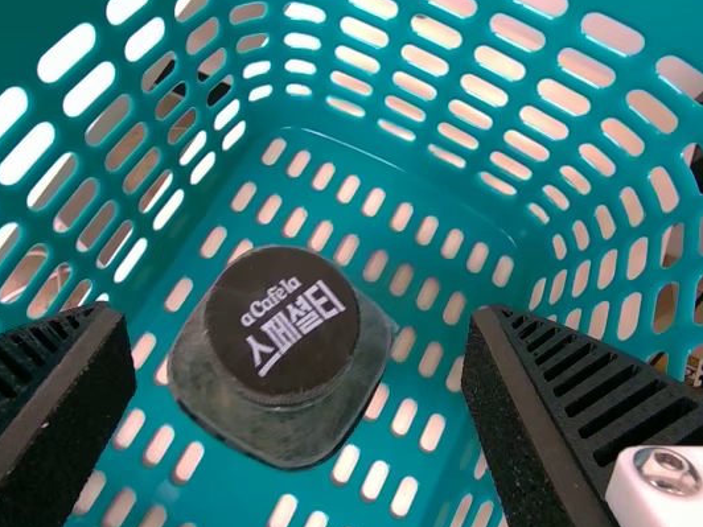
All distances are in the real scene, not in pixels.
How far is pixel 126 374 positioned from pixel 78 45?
126 mm

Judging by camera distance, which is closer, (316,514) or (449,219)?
(316,514)

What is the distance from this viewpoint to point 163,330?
11.01 inches

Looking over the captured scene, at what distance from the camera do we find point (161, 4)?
0.199 meters

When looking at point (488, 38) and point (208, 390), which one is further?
point (488, 38)

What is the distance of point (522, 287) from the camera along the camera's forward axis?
31.3 cm

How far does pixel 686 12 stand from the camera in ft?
0.632

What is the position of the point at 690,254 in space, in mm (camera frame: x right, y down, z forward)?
(126, -3, 195)

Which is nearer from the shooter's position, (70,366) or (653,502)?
(653,502)

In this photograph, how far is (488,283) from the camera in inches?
12.54

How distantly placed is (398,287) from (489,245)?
6.6 centimetres

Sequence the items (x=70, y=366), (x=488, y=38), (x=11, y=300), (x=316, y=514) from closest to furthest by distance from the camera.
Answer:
(x=70, y=366) < (x=11, y=300) < (x=488, y=38) < (x=316, y=514)

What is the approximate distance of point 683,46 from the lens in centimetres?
20.1

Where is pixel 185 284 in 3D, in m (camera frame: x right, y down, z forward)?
(-0.095, 0.012, 0.290)

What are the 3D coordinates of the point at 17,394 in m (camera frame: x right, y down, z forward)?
(-0.056, 0.022, 0.083)

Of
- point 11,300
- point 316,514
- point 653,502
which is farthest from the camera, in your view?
point 316,514

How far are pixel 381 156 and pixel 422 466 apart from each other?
0.615 feet

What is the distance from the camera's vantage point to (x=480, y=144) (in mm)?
291

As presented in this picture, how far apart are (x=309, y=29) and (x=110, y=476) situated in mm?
251

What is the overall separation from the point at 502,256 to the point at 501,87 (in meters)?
0.109

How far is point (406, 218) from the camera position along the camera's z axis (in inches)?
12.77

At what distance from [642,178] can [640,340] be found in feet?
0.269

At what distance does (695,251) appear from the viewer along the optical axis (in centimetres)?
19.3
